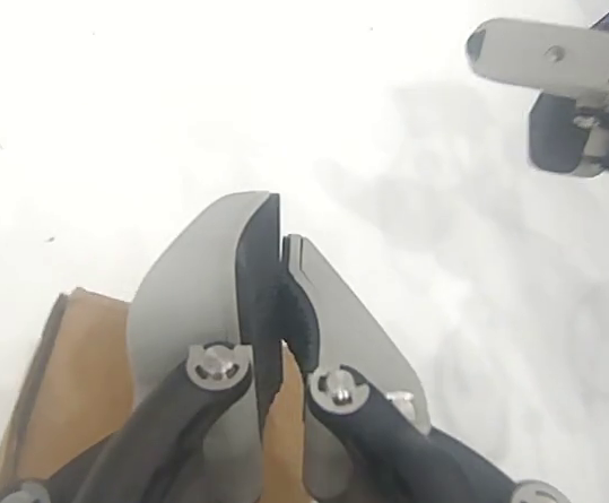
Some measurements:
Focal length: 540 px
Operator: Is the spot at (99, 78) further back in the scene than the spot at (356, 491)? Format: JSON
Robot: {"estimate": true}
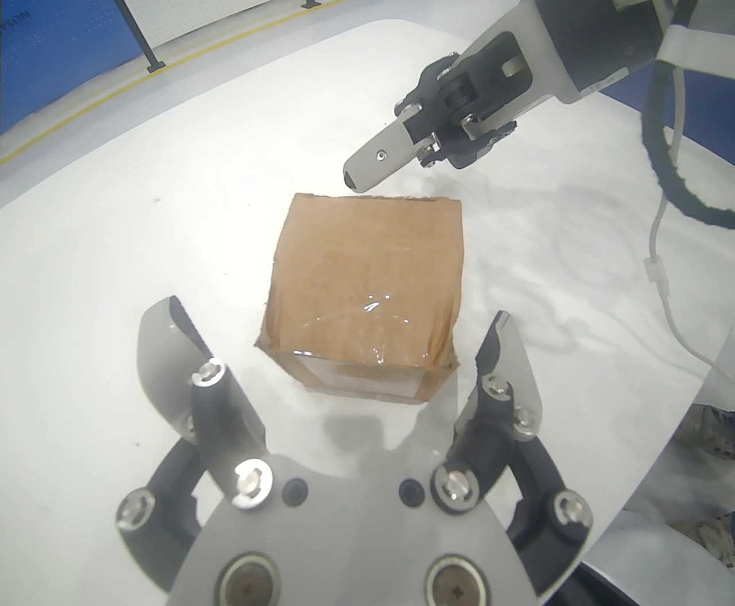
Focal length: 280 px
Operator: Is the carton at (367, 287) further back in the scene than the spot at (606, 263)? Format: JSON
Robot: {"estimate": false}
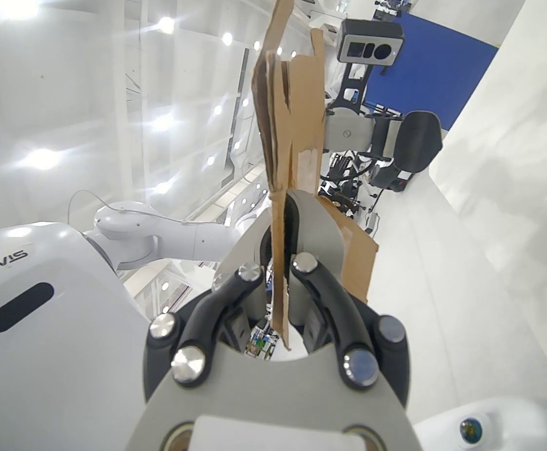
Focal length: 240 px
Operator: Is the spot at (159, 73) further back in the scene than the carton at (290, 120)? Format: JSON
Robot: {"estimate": true}
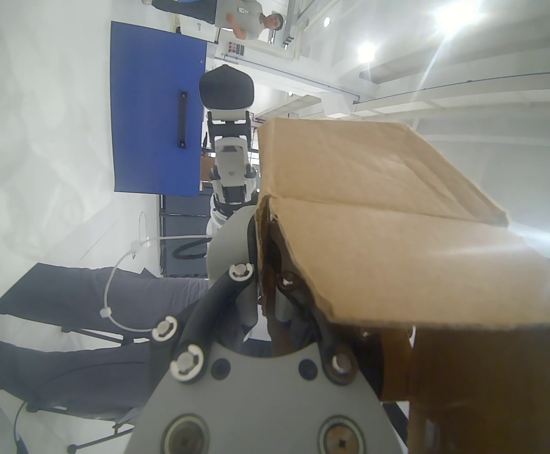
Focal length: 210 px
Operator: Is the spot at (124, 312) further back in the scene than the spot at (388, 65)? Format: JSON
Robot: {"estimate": false}
